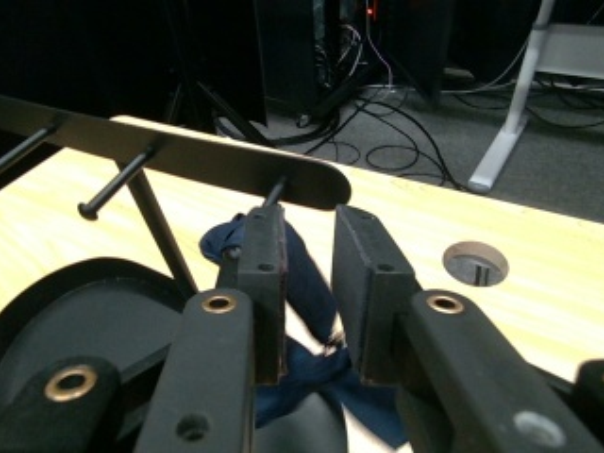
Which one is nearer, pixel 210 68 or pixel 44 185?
pixel 44 185

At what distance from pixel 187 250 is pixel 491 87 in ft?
5.590

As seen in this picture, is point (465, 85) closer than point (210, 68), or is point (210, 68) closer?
point (210, 68)

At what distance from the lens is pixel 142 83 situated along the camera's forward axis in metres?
1.219

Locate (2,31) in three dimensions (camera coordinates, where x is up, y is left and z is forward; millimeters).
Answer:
(405, 619, 802)

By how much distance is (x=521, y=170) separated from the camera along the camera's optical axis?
4.570ft

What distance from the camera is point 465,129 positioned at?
160.0 cm

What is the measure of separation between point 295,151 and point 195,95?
42.9 centimetres

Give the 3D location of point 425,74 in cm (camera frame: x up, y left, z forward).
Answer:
(54.9, -44.3, 151.0)

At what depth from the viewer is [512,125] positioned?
1.459m

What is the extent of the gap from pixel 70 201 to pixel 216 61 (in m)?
1.119

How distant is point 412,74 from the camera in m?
1.632

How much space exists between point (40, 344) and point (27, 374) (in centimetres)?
2.7

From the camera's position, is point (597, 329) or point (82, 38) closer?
point (597, 329)

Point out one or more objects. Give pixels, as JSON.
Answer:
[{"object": "blue cloth", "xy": [310, 284]}]

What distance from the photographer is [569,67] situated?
132.3 centimetres

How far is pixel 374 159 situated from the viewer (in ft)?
5.006

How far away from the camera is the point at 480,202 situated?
39.5 cm
